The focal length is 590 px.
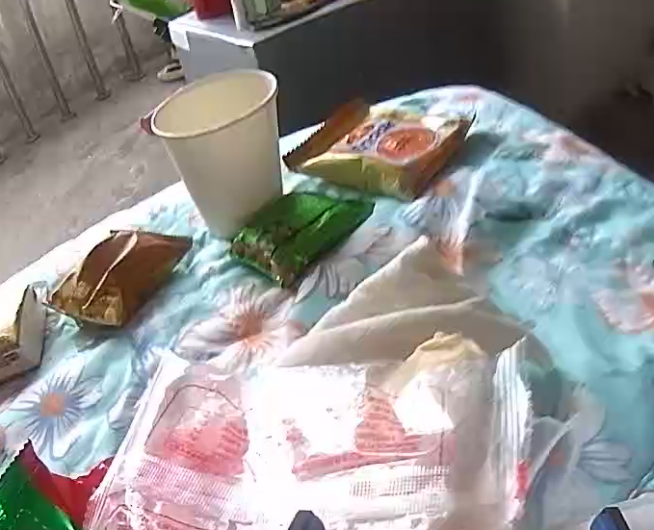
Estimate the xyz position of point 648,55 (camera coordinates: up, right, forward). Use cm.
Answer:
(60.9, 81.7, 136.4)

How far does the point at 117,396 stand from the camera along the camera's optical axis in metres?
0.285

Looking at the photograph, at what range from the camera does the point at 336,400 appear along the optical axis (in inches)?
6.57

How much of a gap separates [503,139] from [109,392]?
0.288 metres

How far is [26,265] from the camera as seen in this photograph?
1.384 m

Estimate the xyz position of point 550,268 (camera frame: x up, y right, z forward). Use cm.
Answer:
(0.0, 11.3, 28.8)

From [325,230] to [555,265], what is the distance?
12.8 centimetres

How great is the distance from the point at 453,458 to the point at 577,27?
130.8 cm

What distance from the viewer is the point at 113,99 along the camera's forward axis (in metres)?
2.032

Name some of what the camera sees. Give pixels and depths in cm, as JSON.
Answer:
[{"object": "white paper cup", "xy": [222, 146], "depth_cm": 31.7}]

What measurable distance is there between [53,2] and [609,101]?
1.836 metres

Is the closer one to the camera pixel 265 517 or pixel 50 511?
pixel 265 517

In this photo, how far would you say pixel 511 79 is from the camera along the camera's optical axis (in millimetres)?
1382

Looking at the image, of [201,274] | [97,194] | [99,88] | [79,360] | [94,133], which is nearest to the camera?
[79,360]

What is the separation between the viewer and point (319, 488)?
14.4 centimetres

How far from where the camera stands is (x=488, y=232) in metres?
0.310

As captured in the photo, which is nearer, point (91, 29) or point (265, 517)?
point (265, 517)

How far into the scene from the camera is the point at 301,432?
0.161 metres
